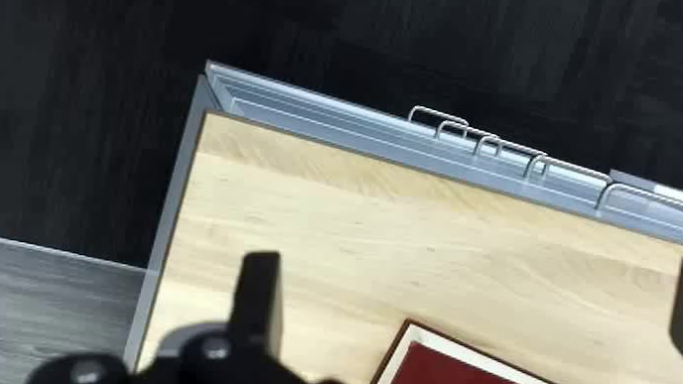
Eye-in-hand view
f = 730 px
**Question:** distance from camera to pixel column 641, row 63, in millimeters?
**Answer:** Estimated at 1445 mm.

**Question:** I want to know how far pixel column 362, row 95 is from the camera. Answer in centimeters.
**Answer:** Around 134.1 cm.

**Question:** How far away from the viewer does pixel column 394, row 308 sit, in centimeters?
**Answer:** Looks like 49.8 cm.

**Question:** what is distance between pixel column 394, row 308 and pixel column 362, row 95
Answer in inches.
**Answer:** Looks like 34.7 in.

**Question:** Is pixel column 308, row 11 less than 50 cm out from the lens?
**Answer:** No.

